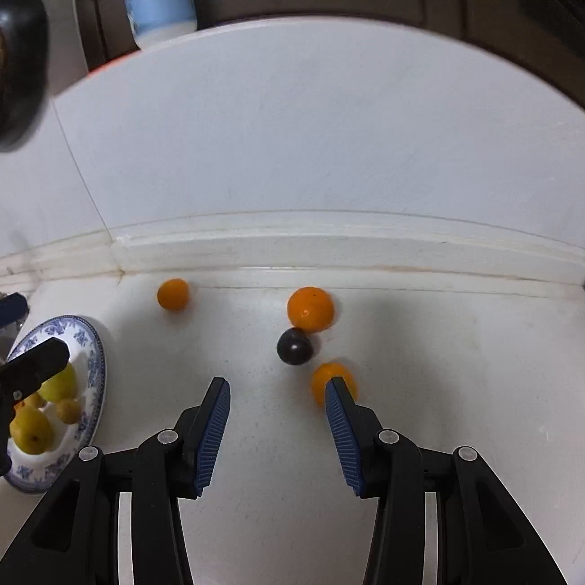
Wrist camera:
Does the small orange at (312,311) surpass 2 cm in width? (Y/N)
Y.
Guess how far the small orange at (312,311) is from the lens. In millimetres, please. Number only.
224
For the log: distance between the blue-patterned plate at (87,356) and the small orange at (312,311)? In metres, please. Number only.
0.233
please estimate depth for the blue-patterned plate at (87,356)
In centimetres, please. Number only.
23.9
